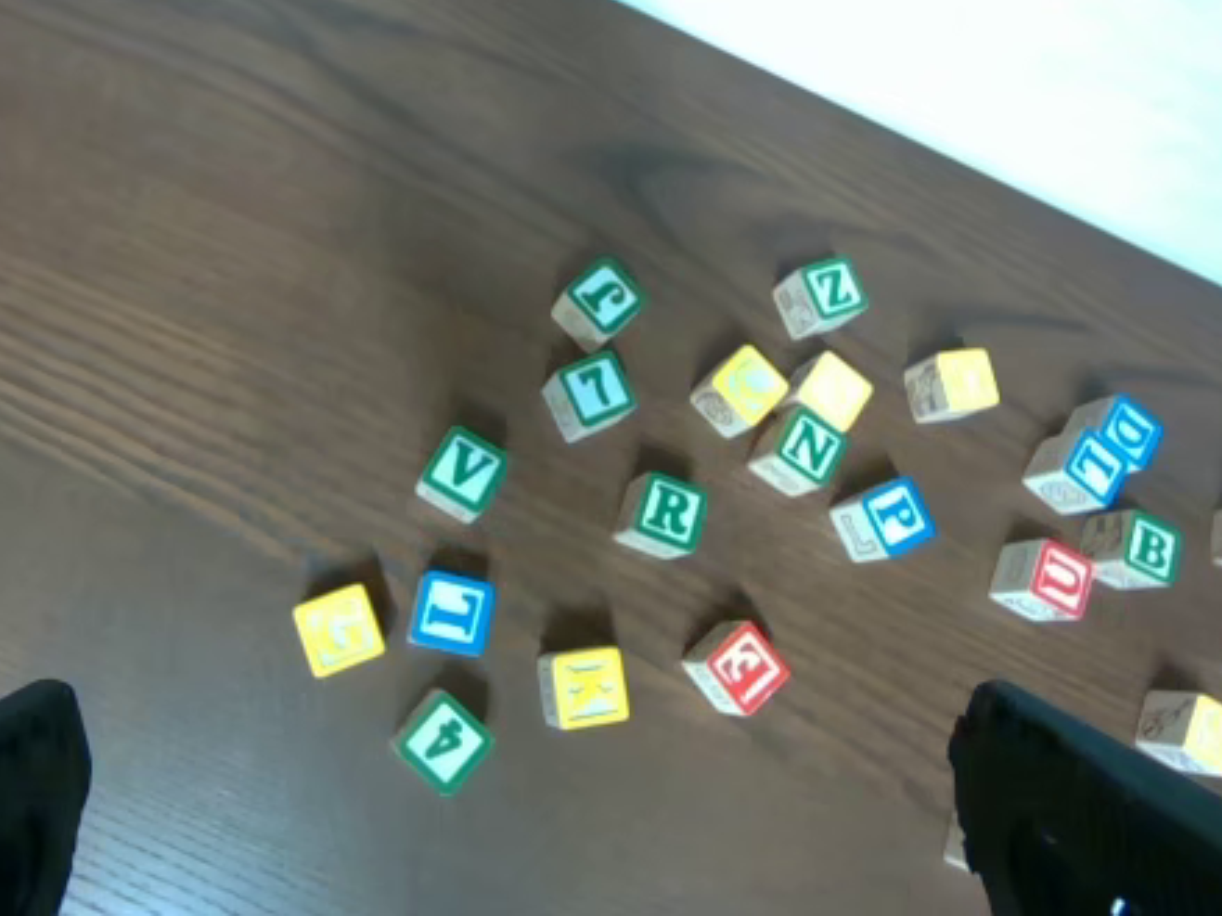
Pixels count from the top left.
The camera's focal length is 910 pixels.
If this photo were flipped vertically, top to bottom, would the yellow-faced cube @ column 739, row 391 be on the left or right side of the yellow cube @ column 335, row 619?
right
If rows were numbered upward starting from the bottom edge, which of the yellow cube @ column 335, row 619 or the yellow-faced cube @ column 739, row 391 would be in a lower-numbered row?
the yellow cube
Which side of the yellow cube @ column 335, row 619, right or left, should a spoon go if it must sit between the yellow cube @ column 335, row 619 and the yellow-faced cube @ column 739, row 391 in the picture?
right
